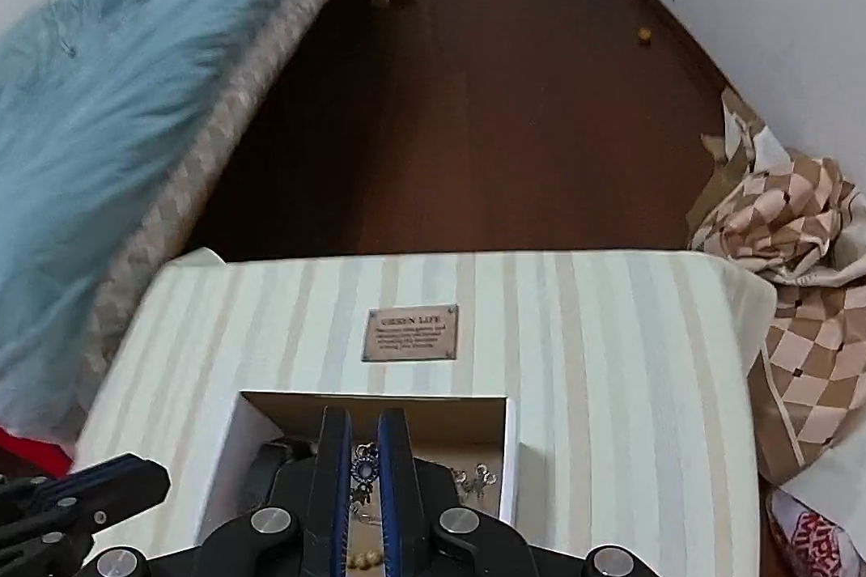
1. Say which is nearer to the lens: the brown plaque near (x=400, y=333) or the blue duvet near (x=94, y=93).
The brown plaque
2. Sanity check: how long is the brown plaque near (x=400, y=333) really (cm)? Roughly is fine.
7 cm
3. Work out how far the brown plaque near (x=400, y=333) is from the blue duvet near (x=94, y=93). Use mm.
642 mm
